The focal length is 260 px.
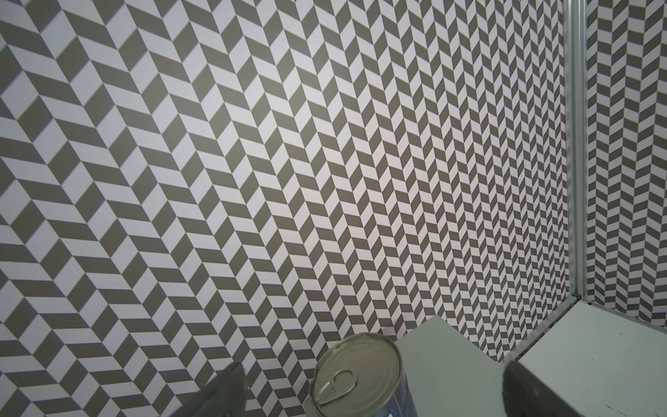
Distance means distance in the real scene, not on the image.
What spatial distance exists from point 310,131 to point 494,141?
0.39 meters

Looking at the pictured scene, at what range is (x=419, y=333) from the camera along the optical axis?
336 mm

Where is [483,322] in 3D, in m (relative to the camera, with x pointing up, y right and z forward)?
(-0.261, 0.369, 0.572)

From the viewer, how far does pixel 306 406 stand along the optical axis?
31.3 centimetres

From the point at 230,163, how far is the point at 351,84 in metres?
0.20

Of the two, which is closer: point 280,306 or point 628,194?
point 280,306

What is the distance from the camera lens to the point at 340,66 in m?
0.38

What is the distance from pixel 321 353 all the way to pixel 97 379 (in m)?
0.28

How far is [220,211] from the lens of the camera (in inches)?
13.95

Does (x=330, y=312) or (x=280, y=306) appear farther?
(x=330, y=312)

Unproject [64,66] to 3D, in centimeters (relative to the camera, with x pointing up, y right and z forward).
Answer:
(12.2, -24.7, 29.4)

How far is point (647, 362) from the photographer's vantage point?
1.482 feet

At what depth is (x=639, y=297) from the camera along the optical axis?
569 millimetres

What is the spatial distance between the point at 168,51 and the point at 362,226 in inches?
12.27

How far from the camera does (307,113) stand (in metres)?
0.37

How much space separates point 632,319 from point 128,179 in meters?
1.09

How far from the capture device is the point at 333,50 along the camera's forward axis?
1.229ft

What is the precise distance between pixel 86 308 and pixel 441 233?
0.52 m

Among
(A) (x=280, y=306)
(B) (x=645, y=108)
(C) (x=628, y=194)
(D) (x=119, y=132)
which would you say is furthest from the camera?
(C) (x=628, y=194)

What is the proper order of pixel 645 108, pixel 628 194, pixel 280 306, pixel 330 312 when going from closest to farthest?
1. pixel 280 306
2. pixel 330 312
3. pixel 645 108
4. pixel 628 194

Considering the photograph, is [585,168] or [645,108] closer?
[645,108]

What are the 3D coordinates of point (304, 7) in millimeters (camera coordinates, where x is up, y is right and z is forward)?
(238, -32, 354)

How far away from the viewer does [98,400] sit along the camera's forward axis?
0.34m
